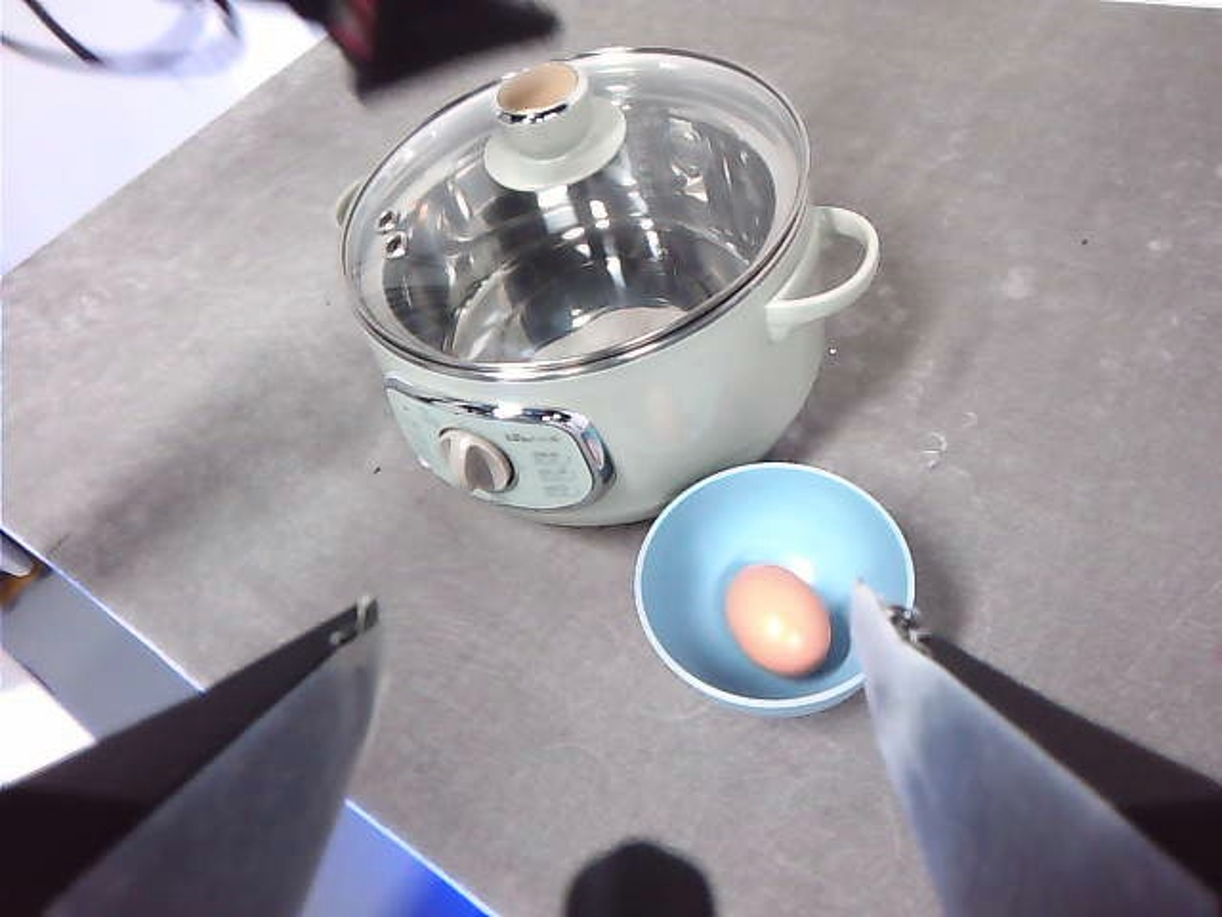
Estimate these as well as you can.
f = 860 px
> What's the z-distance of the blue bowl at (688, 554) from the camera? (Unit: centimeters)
41.3
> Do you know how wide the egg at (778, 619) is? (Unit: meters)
0.054
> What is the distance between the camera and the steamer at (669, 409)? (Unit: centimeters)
38.8
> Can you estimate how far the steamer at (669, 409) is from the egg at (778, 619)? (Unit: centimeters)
10.5
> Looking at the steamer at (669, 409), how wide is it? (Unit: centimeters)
22.9
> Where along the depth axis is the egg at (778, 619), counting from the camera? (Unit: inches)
14.9
